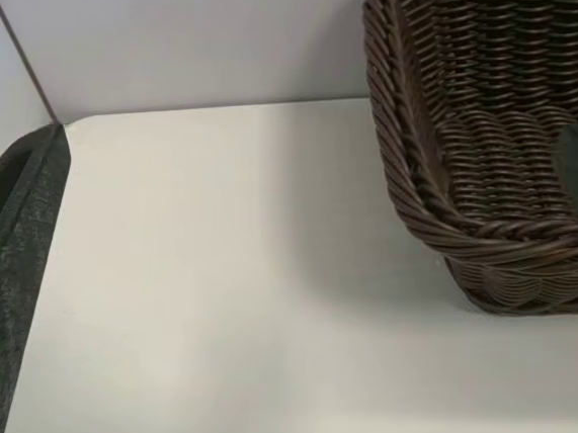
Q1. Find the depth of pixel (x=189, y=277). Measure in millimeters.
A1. Estimated at 349 millimeters.

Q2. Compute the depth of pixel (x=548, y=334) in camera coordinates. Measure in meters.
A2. It's about 0.304 meters away.

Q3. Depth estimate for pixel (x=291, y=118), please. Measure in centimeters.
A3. The camera is 41.9 centimeters from pixel (x=291, y=118).

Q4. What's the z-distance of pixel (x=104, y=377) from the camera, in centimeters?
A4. 31.7 centimeters or so.

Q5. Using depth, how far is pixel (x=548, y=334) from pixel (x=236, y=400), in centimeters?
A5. ~14.3 centimeters

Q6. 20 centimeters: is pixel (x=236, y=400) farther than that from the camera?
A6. Yep.

